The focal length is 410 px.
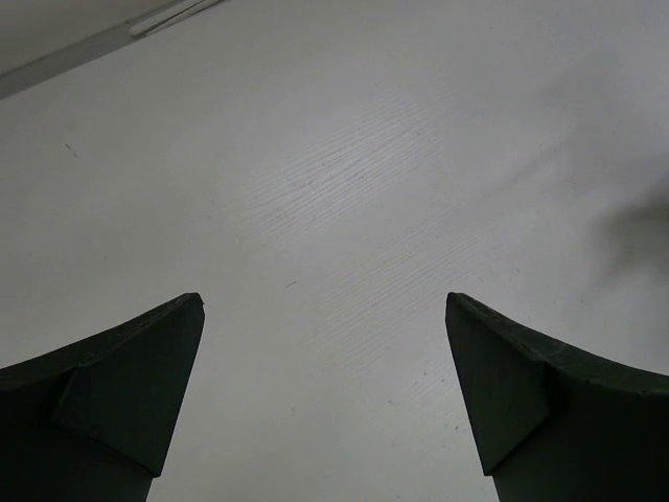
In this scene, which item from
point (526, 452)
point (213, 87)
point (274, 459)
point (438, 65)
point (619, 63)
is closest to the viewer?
point (526, 452)

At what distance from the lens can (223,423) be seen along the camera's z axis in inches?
14.21

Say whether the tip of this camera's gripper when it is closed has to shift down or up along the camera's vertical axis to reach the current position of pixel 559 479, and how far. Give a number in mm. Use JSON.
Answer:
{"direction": "down", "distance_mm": 26}

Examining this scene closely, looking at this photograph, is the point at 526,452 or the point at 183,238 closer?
the point at 526,452

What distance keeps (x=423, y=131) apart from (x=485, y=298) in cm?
18.6

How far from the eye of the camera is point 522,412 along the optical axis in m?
0.09

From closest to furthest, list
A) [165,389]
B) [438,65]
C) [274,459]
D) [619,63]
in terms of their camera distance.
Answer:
[165,389]
[274,459]
[438,65]
[619,63]

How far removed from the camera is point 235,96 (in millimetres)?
393

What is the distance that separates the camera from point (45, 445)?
0.07 m

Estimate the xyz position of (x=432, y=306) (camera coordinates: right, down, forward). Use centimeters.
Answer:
(9.5, 5.0, 41.0)

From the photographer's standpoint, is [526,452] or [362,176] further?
[362,176]

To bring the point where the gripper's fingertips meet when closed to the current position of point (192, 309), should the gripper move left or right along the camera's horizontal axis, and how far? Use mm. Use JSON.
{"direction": "left", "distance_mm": 45}

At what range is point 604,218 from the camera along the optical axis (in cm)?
46.1

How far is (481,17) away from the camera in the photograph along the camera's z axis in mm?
457

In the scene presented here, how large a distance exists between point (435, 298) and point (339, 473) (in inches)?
7.43

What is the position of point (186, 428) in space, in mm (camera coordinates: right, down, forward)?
(-132, 150, 355)

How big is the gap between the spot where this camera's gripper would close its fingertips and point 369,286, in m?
0.25

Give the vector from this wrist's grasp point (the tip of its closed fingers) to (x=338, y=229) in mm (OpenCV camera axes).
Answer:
(6, -43, 250)

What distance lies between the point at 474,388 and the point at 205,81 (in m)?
0.38

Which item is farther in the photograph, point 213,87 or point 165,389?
point 213,87

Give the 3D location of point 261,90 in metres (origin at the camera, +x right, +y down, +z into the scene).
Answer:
(-0.074, -0.163, 0.399)

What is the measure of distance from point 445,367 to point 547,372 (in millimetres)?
346

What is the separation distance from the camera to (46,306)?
1.127 ft

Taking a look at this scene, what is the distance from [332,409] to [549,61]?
45.4 centimetres

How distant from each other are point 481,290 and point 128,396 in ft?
1.25

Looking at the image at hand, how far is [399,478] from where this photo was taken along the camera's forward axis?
386mm

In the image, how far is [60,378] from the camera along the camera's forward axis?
2.98 inches
